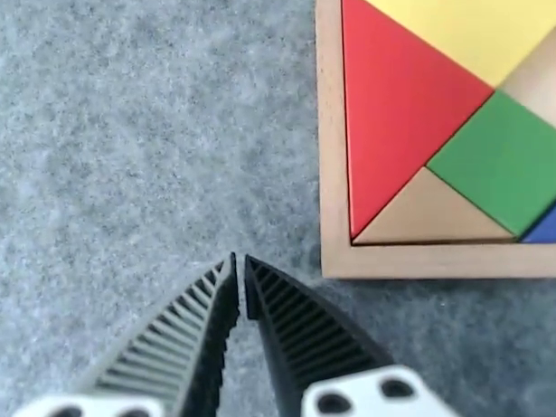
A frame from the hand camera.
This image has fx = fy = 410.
Range to the point at (409, 118)? 13.9 centimetres
Range to the point at (267, 128)? 16.0 centimetres
Which one's nearer, the point at (540, 194) or the point at (425, 402)? The point at (425, 402)
depth from camera for the point at (168, 331) 9.2 centimetres
How far is the point at (316, 217) from where the picture was taken? 14.8 centimetres
